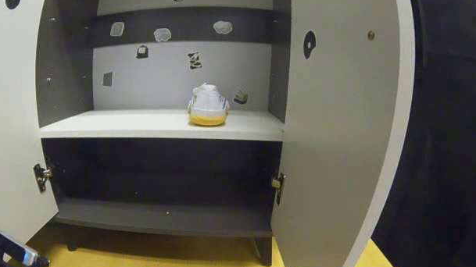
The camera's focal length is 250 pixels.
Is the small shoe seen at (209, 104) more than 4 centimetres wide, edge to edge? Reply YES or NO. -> YES
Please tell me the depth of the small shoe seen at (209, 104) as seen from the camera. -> about 38.6 centimetres
